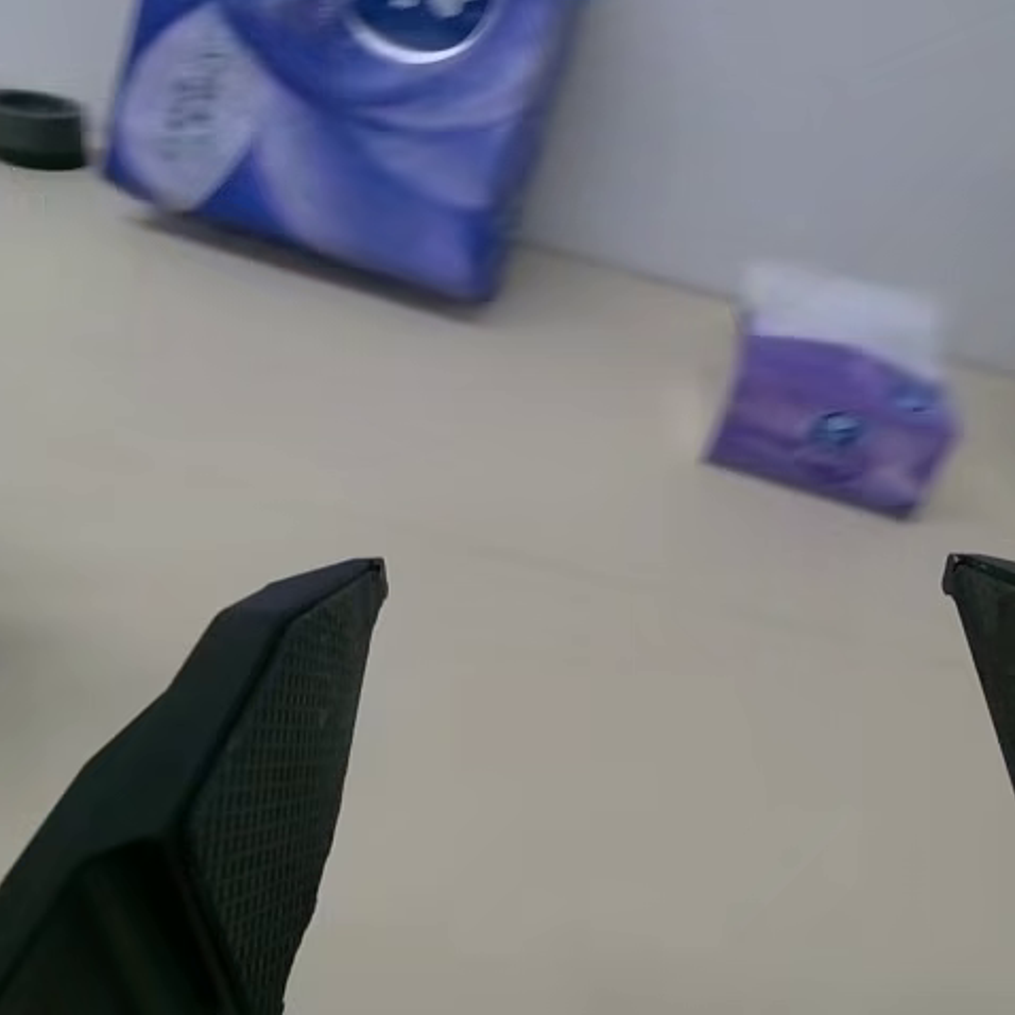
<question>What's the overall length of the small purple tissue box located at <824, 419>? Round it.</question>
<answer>12 cm</answer>
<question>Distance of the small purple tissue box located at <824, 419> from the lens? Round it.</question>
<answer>43 cm</answer>
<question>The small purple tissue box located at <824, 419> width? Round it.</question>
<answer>8 cm</answer>
